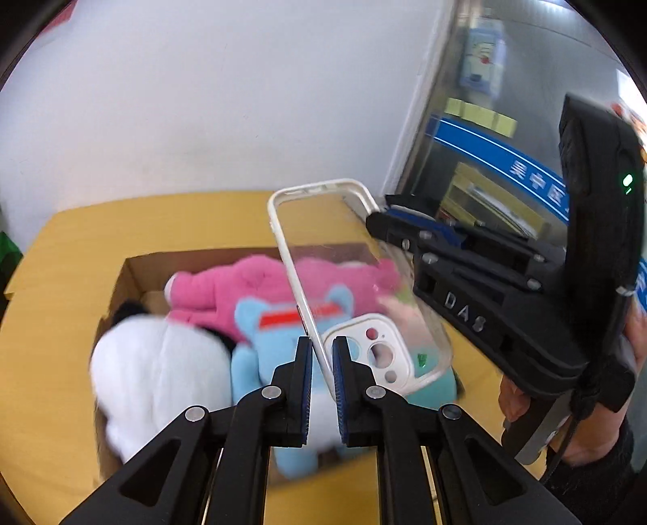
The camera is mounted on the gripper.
* **open cardboard box in frame:** Yep
* **blue plush (x, y):** (254, 322)
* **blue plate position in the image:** No blue plate in view
* **camera-to-pink plush at pixel (226, 291) distance:** 290 millimetres
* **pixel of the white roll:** White roll not found
